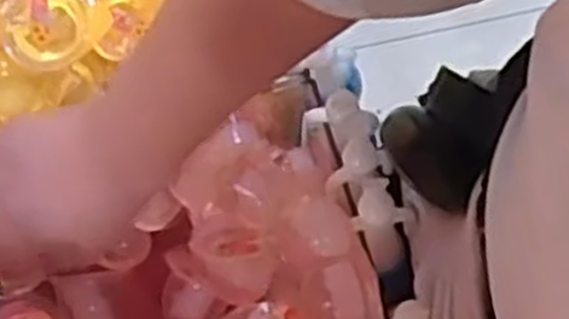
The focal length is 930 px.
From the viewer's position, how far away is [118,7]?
0.58 metres

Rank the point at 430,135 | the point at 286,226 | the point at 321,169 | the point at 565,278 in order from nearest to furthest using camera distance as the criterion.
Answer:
the point at 565,278 < the point at 430,135 < the point at 286,226 < the point at 321,169

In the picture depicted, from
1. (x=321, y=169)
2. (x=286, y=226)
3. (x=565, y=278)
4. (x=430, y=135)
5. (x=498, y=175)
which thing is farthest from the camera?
(x=321, y=169)

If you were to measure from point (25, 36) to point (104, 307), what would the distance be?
0.594 ft

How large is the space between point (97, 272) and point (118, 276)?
1.4 cm

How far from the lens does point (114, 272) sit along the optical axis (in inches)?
24.18

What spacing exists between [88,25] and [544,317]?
0.35 meters

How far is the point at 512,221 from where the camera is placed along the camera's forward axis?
14.66 inches

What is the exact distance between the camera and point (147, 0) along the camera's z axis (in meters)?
0.59

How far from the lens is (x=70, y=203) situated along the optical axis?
0.49m

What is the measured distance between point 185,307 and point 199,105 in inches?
7.45

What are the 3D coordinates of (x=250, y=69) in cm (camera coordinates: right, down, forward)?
(-1.6, -4.3, 45.2)

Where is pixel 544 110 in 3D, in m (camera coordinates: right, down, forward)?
(0.099, -0.019, 0.355)

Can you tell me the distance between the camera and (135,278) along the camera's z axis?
616 millimetres

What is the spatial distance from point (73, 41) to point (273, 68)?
16.8cm

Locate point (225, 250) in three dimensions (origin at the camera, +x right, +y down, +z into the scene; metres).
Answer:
(-0.035, 0.054, 0.552)

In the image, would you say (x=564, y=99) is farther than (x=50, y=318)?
No

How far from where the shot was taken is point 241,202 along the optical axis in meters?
0.58

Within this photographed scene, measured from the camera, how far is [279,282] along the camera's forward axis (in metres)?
0.55

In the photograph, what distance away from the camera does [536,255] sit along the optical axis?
1.132 ft

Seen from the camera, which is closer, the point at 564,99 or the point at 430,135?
the point at 564,99

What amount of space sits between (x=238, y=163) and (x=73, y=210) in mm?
113

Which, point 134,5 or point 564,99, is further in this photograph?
point 134,5
